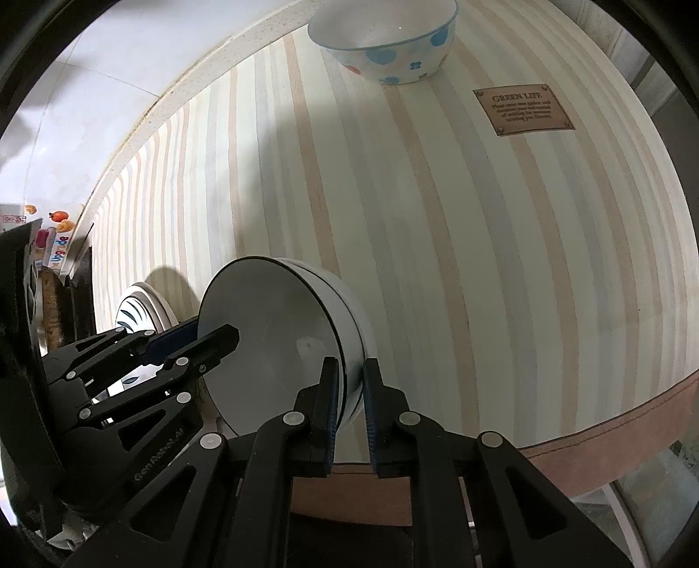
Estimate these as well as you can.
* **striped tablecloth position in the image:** (437, 245)
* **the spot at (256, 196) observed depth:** 22 cm
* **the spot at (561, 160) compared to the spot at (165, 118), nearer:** the spot at (561, 160)
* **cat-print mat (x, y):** cat-print mat not found
